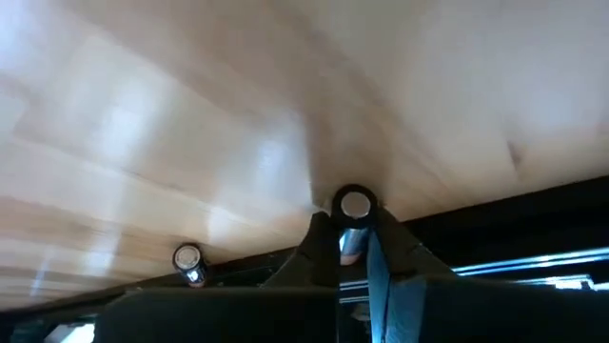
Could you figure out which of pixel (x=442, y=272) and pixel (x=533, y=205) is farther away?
Pixel (x=533, y=205)
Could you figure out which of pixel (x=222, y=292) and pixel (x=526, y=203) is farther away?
Pixel (x=526, y=203)
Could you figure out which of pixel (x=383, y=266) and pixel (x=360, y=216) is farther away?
Pixel (x=360, y=216)
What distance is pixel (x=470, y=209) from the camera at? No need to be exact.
104 mm
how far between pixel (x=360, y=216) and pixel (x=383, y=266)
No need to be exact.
22 mm
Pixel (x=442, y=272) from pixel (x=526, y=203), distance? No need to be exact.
55 mm
